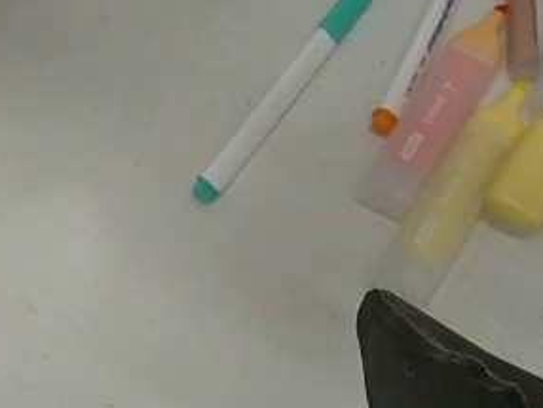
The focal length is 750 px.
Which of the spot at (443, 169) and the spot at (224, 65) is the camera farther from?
The spot at (224, 65).
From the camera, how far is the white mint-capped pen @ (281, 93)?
338 millimeters.
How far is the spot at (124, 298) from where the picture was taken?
323 millimeters.
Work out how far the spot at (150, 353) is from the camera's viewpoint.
312 millimeters.
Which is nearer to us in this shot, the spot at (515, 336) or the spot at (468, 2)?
The spot at (515, 336).
